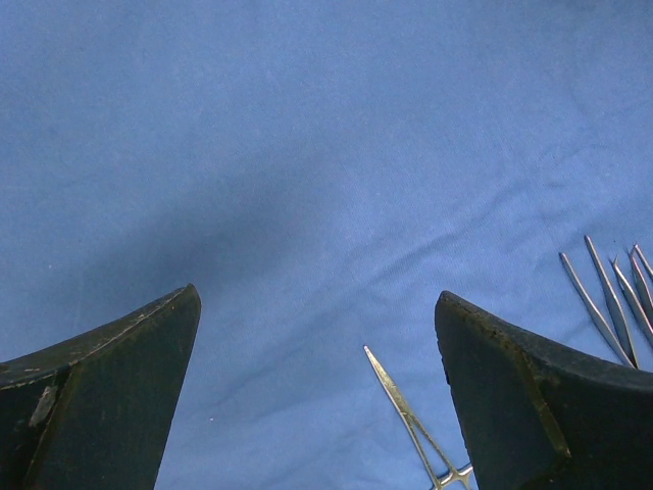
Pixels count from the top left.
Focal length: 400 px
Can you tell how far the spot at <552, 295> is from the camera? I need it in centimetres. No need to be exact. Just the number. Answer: 27
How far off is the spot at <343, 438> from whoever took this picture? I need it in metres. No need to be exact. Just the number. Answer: 0.27
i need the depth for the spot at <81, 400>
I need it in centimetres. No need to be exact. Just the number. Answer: 8
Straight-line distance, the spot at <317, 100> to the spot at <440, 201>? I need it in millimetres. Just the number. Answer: 94
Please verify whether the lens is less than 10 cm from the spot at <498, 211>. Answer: no
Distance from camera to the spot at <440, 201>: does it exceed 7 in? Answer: yes
